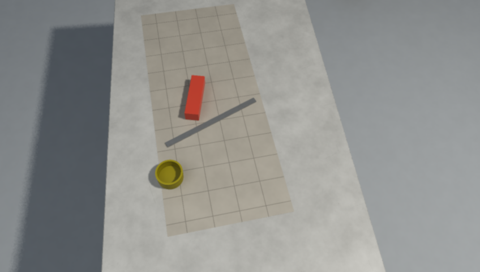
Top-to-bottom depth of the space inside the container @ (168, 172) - 23 mm
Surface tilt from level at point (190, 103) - 0 degrees
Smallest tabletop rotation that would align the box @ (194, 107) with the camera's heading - 2 degrees
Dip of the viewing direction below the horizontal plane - 61 degrees
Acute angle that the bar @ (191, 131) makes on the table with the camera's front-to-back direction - 54 degrees
